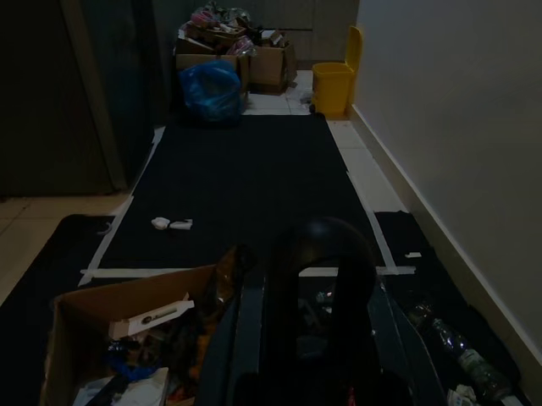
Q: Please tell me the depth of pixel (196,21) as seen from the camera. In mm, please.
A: 1922 millimetres
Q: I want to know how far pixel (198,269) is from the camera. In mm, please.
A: 821 millimetres
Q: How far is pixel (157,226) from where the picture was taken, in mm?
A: 1160 millimetres
